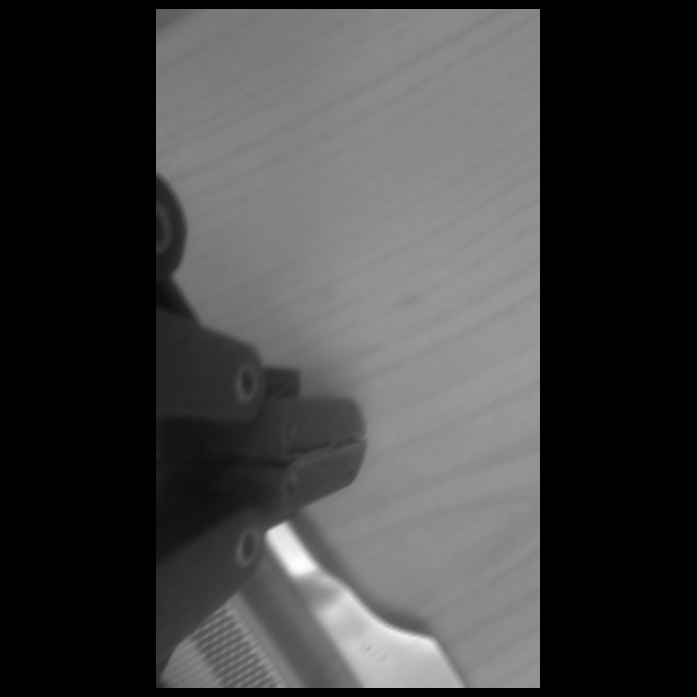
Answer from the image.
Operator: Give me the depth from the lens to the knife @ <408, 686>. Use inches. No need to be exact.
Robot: 4
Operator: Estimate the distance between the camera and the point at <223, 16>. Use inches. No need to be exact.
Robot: 5
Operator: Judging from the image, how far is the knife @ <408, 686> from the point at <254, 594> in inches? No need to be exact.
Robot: 2
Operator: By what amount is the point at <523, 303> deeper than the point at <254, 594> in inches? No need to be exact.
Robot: 1
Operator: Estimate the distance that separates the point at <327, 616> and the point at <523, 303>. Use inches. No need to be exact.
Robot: 4
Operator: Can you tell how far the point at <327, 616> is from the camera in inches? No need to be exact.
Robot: 4
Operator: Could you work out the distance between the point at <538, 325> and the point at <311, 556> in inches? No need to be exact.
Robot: 3
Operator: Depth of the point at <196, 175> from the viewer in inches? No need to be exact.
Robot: 5
